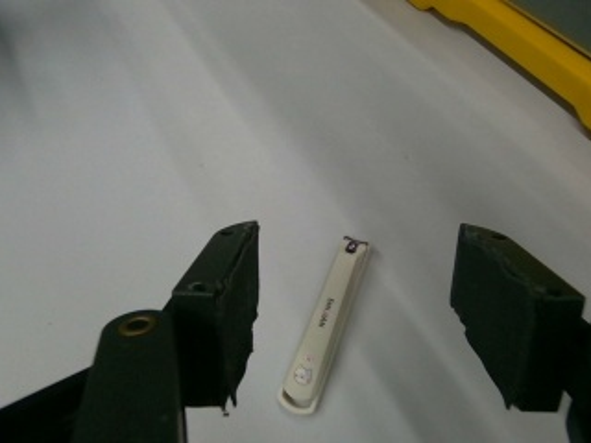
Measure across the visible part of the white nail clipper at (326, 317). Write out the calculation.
Real size ≈ 7.3 cm
Edges: (295, 412), (353, 238)
Size in the image = √((353 - 295)² + (412 - 238)²) = 183 px
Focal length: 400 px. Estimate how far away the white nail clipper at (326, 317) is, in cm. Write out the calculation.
Distance = focal length · real size / size in the image = 400 · 7.3 / 183 = 16.0 cm
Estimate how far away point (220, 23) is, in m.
0.263
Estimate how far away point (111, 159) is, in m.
0.226
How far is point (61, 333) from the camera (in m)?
0.184
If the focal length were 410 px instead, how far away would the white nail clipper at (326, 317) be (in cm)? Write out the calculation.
Distance = focal length · real size / size in the image = 410 · 7.3 / 183 = 16.4 cm
